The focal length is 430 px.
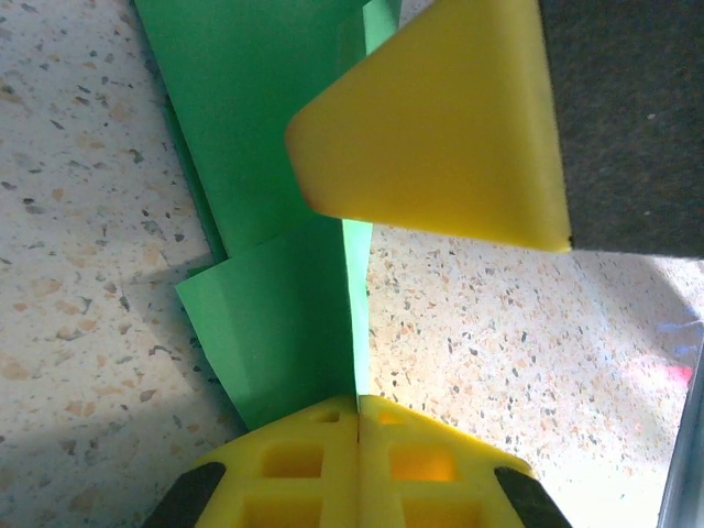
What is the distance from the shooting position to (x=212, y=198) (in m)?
0.100

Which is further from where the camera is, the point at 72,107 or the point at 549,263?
the point at 549,263

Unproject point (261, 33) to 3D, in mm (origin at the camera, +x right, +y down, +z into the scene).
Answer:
(-24, -61, 114)

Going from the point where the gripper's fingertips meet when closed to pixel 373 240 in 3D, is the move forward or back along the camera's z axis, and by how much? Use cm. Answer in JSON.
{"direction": "forward", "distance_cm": 4.2}

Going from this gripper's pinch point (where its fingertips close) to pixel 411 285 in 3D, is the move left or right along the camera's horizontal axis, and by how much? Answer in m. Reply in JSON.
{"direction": "right", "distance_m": 0.018}

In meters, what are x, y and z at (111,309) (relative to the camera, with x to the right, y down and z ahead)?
(-0.047, 0.009, 0.083)

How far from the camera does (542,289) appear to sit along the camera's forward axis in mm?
189

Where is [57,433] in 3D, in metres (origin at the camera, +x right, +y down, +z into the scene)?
(-0.050, 0.029, 0.072)

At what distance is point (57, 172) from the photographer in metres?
0.086

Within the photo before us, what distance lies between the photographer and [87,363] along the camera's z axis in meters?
0.078

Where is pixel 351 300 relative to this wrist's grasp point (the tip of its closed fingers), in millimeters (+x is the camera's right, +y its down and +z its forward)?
(-1, -26, 7)

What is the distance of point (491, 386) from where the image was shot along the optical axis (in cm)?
14.4

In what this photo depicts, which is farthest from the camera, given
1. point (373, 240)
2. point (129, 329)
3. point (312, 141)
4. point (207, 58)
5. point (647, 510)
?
point (647, 510)

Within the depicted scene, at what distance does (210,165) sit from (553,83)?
77mm

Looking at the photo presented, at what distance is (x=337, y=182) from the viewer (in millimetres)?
63

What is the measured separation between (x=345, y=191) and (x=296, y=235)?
0.037 m

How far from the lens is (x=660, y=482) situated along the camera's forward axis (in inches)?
7.54

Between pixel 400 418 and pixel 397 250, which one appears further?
pixel 397 250

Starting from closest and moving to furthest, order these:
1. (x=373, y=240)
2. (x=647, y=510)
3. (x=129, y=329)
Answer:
1. (x=129, y=329)
2. (x=373, y=240)
3. (x=647, y=510)

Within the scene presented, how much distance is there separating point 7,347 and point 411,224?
70 millimetres

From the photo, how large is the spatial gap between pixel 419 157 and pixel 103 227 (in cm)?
6.9

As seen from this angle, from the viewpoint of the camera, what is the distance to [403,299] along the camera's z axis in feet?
0.438

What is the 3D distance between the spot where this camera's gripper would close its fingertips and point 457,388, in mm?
52

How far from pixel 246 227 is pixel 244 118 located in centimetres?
2.9

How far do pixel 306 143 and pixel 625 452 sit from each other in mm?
199

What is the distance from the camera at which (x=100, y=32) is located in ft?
0.338

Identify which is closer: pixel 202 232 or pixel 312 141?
pixel 312 141
